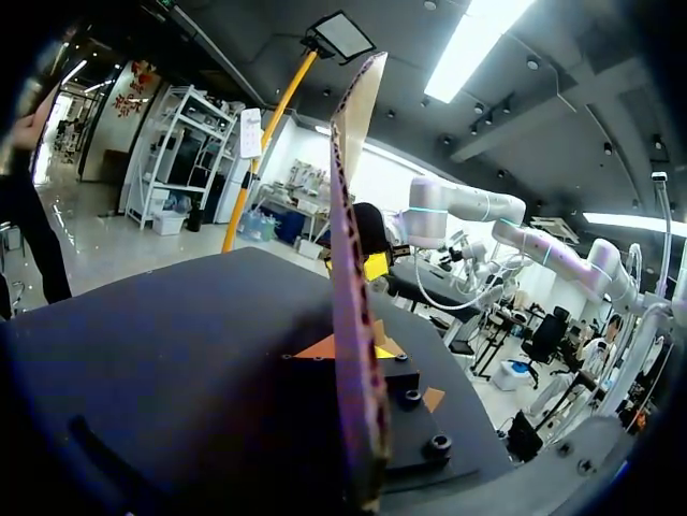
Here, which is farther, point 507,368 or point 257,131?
point 507,368

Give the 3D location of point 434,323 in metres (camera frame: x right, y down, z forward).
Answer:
(0.931, 0.744, 2.168)

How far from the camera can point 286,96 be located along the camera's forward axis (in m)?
0.836

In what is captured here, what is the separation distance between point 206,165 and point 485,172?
5.568 meters

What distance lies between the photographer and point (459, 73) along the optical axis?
4.171 feet

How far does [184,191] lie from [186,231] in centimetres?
58.6

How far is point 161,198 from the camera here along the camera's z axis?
6.823ft

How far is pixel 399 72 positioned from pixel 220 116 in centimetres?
281.3

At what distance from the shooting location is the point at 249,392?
203 mm

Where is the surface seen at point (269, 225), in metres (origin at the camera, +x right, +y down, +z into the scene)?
(-1.311, -0.466, 3.786)

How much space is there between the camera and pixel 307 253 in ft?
13.572

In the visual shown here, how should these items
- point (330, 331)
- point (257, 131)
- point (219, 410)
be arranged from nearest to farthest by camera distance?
point (219, 410) < point (330, 331) < point (257, 131)

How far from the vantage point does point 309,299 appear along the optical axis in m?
0.529

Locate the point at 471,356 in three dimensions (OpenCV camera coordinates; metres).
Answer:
(1.101, 0.909, 1.601)

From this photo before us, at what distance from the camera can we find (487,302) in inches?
67.49

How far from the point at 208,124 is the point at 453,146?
4.500 m

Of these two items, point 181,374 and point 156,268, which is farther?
point 156,268

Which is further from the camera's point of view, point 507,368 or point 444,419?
point 507,368

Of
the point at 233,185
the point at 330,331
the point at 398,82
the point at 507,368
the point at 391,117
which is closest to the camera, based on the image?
the point at 330,331

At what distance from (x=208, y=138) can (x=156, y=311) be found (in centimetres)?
381.8

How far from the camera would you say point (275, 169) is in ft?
15.409

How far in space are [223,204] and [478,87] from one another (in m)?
4.484

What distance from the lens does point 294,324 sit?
0.395 meters
